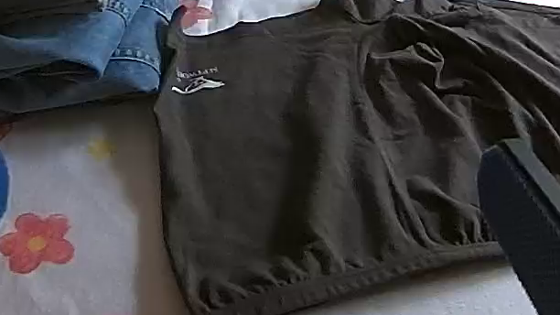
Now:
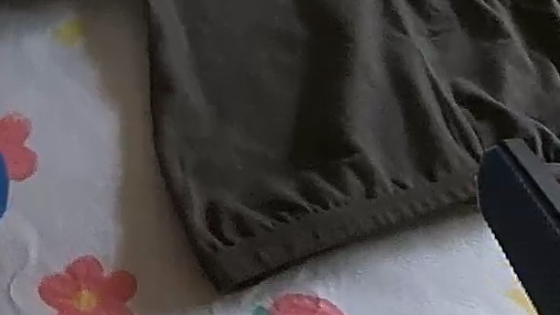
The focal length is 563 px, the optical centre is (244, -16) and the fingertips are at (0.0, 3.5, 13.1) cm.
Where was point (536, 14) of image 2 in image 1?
[494, 112]
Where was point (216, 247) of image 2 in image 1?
[205, 311]
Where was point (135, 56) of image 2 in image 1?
[151, 168]
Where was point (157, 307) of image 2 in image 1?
out of view
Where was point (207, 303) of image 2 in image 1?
out of view
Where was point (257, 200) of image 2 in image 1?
[240, 278]
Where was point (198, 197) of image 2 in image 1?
[193, 275]
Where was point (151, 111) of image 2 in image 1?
[161, 212]
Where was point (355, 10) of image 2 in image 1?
[329, 123]
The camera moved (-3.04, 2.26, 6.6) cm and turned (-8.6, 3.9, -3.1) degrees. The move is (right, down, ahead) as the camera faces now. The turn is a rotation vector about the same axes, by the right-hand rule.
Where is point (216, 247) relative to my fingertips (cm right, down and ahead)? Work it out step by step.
Same point in image 1: (205, 311)
Lens distortion: too large to triangulate
Depth: about 17.0 cm
Right of the camera: about -0.9 cm
Down from the camera: about 8.6 cm
Offset = (right, down, depth) - fingertips = (-0.9, 8.6, 17.0) - (0.0, 3.5, 13.1) = (-0.9, 5.1, 3.9) cm
Between the fingers? no
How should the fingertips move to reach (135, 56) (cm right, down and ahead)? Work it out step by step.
Same point in image 1: (151, 168)
Lens distortion: too large to triangulate
Depth: about 26.0 cm
Right of the camera = (x - centre x) * depth / focal length = (135 - 244) * 26.0 / 563 = -5.0 cm
Down from the camera = (y - centre y) * depth / focal length = (56 - (-16)) * 26.0 / 563 = 3.3 cm
Offset = (right, down, depth) - fingertips = (-5.0, 3.3, 26.0) - (0.0, 3.5, 13.1) = (-5.0, -0.2, 12.9) cm
Between the fingers? no
